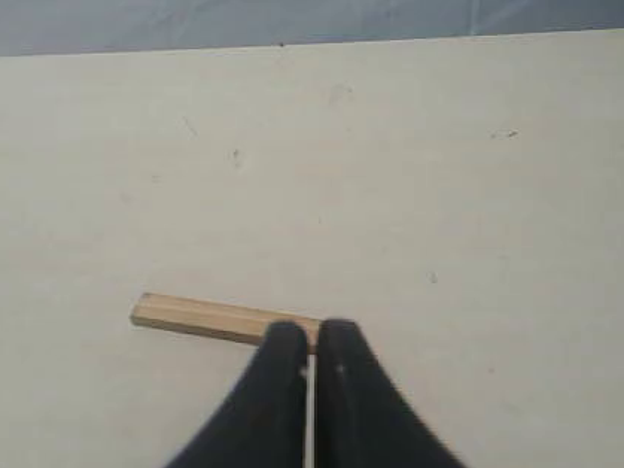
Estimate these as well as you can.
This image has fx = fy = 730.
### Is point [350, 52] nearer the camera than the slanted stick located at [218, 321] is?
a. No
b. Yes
a

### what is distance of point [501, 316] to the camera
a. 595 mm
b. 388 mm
b

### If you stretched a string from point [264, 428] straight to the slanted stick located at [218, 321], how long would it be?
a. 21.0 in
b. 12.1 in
b

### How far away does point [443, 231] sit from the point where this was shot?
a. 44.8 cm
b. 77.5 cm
a

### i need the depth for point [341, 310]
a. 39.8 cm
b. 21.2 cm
a

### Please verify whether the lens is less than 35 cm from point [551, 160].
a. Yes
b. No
b

